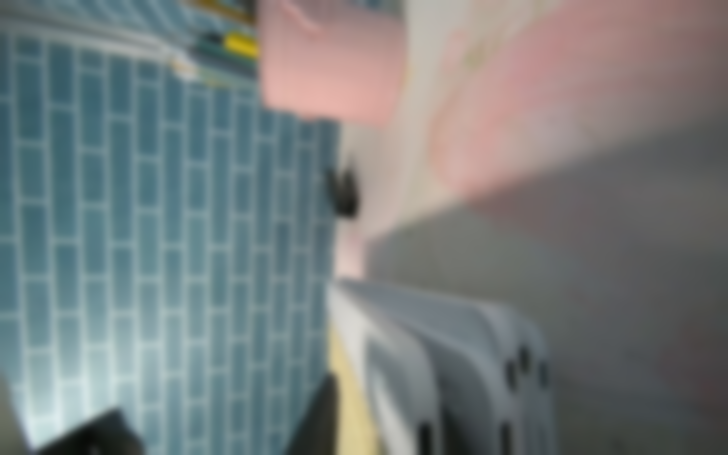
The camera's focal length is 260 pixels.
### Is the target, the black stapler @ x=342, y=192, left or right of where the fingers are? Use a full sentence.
The black stapler @ x=342, y=192 lies to the gripper's left.

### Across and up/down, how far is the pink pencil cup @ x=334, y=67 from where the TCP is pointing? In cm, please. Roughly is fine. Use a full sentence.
For a straight-on approach to the pink pencil cup @ x=334, y=67, shift the end effector 3 cm left and 11 cm up.

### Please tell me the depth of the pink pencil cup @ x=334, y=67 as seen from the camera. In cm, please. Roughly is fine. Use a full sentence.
The distance from the camera to the pink pencil cup @ x=334, y=67 is 20 cm.

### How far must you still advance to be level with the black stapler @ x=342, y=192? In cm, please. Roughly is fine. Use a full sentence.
Projected onto the approach axis, the distance from the fingertips to the black stapler @ x=342, y=192 comes to 28 cm.

